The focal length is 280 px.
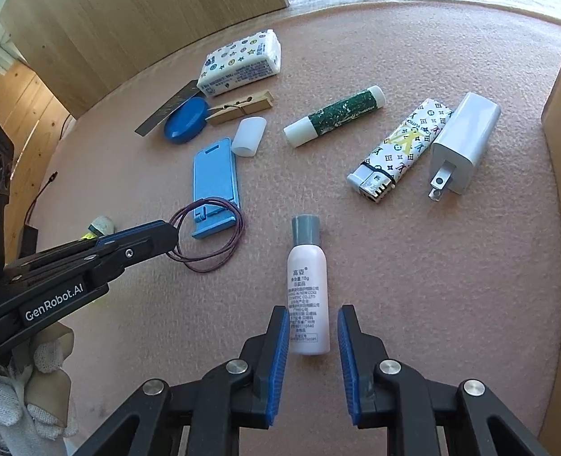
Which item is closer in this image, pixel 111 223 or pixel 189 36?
pixel 111 223

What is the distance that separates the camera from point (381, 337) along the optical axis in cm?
12.5

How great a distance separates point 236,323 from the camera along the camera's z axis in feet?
0.524

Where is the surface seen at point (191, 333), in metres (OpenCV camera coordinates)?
(-0.062, 0.070, 0.171)

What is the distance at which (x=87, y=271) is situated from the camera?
0.101 m

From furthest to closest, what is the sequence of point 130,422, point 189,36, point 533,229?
point 189,36 > point 533,229 > point 130,422

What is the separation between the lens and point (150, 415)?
2.20 inches

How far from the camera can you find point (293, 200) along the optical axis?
0.562ft

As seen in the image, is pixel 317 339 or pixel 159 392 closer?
pixel 159 392

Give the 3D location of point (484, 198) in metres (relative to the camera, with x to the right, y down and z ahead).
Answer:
(0.112, -0.018, 0.123)

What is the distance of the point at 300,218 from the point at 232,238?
0.051m

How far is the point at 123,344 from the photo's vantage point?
0.197 meters

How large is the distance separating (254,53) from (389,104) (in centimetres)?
12.4

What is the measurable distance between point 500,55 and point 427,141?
0.446 feet

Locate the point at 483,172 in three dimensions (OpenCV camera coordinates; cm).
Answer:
(11.6, -3.5, 12.8)

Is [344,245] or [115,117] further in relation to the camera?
[115,117]

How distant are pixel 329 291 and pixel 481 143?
0.362ft

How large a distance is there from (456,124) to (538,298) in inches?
3.98

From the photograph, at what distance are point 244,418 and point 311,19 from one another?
0.340m

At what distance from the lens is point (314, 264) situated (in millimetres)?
135

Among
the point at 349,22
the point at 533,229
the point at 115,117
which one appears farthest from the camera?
the point at 115,117

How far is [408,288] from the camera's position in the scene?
0.417 feet

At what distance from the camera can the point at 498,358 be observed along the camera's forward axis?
0.094 metres
